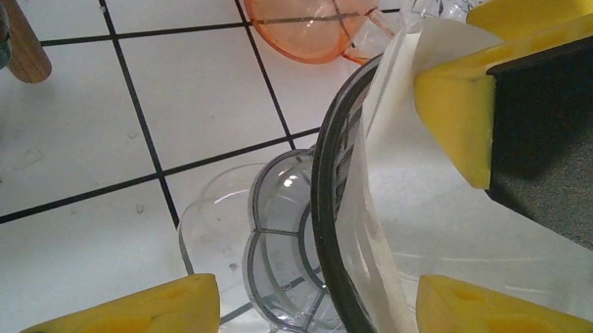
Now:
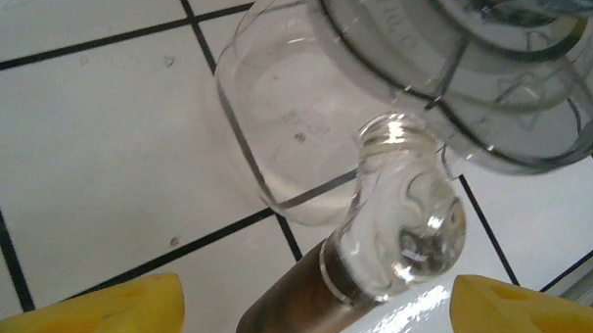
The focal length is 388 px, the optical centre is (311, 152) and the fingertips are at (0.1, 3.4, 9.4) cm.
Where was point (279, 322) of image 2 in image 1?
out of view
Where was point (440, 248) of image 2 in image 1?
out of view
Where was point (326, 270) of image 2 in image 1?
out of view
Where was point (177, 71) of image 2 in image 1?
[145, 218]
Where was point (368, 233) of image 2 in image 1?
out of view
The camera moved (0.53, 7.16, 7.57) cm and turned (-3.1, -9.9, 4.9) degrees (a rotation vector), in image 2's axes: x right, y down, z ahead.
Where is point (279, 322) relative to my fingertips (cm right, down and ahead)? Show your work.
Match in image 1: out of view, so can't triangulate
Estimated depth ≈ 10.3 cm
Right of the camera = (x - centre x) · depth / focal length = (279 - 311) · 10.3 / 388 = -0.8 cm
Down from the camera = (y - centre y) · depth / focal length = (322 - 152) · 10.3 / 388 = 4.5 cm
Offset = (right, down, depth) - fingertips = (-0.8, 4.5, 10.3) - (0.1, 3.4, 9.4) = (-0.9, 1.1, 0.9) cm
Between the fingers? maybe
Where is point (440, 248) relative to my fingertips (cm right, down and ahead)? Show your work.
Match in image 1: out of view, so can't triangulate
Estimated depth ≈ 7.5 cm
Right of the camera = (x - centre x) · depth / focal length = (440 - 311) · 7.5 / 388 = 2.5 cm
Down from the camera = (y - centre y) · depth / focal length = (248 - 152) · 7.5 / 388 = 1.9 cm
Offset = (right, down, depth) - fingertips = (2.5, 1.9, 7.5) - (0.1, 3.4, 9.4) = (2.4, -1.5, -1.9) cm
Between the fingers? no
